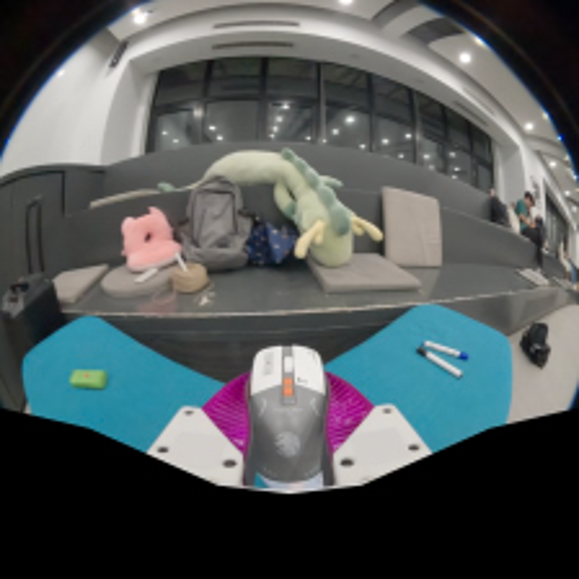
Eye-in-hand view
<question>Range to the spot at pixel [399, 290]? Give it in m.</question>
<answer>0.861 m</answer>
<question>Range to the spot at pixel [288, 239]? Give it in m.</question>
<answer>1.002 m</answer>
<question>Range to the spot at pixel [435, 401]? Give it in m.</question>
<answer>0.330 m</answer>
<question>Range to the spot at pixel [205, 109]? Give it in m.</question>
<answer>1.886 m</answer>
